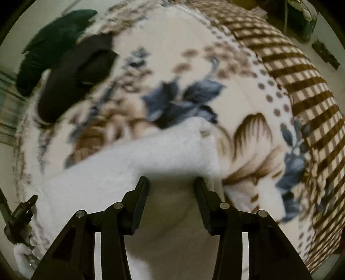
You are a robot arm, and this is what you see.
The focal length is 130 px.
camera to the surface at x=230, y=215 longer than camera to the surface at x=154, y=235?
No
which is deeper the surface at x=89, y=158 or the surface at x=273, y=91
Of the surface at x=89, y=158 and the surface at x=273, y=91, the one sitting further away is the surface at x=89, y=158.
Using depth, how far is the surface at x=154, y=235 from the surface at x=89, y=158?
The estimated distance from the surface at x=89, y=158 to the surface at x=154, y=235 is 146 millimeters.
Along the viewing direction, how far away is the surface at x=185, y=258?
The camera is separated from the surface at x=185, y=258 by 117 millimeters.
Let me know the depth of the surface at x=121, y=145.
The distance between the lens and the surface at x=121, y=145 is 169 millimeters.
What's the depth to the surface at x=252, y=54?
Measured from the camera, the surface at x=252, y=54 is 141 millimeters away.
